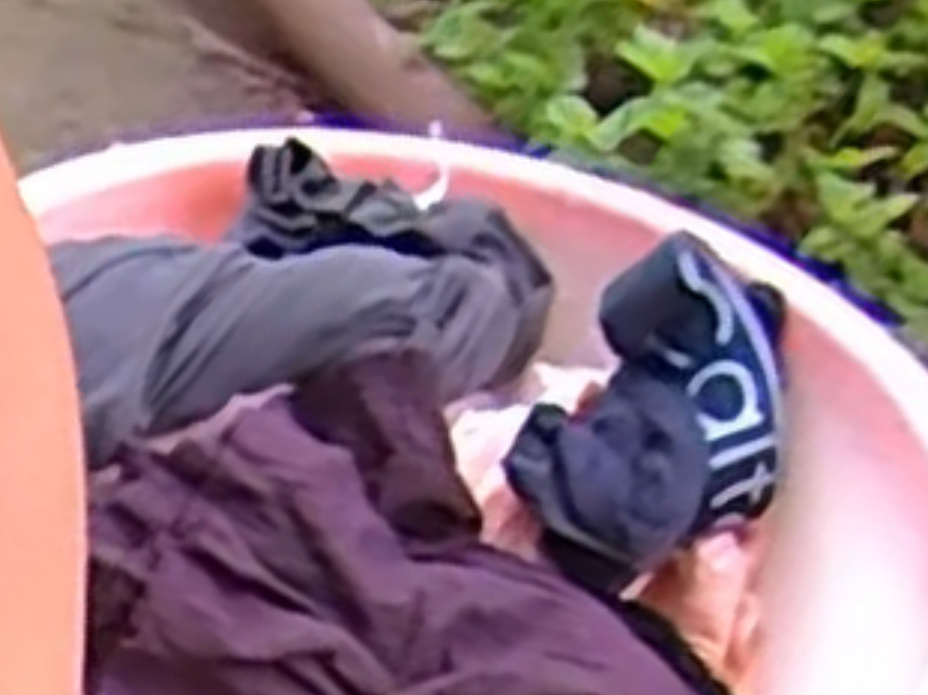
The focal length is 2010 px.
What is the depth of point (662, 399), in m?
0.635
